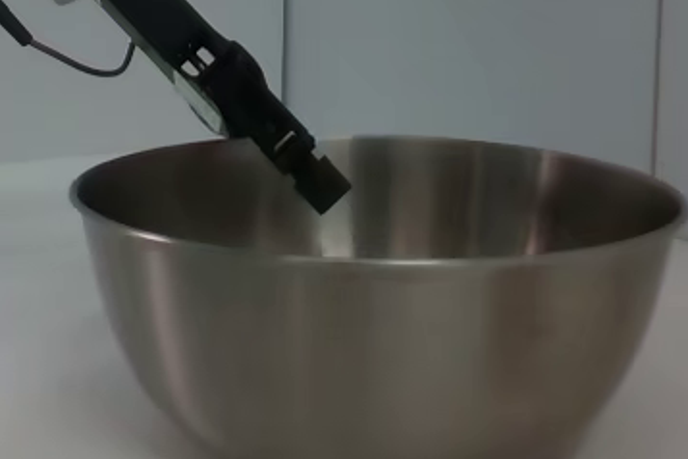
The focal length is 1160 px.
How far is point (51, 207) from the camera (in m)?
0.781
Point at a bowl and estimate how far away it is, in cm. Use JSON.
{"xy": [436, 334], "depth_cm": 34.2}
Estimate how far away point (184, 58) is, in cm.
48.4
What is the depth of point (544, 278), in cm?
34.2
